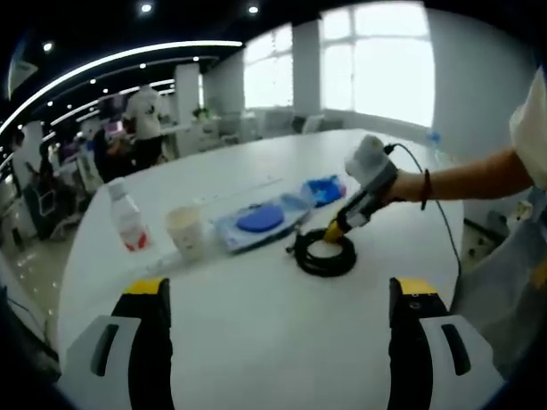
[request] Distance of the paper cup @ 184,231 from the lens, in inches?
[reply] about 10.7 inches
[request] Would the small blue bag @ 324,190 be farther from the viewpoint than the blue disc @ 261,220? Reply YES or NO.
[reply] YES
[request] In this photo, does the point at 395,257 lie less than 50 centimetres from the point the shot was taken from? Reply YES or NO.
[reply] YES
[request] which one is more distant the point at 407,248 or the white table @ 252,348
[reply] the point at 407,248
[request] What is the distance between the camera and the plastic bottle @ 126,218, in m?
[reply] about 0.219 metres
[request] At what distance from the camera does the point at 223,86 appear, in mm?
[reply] about 4508 millimetres
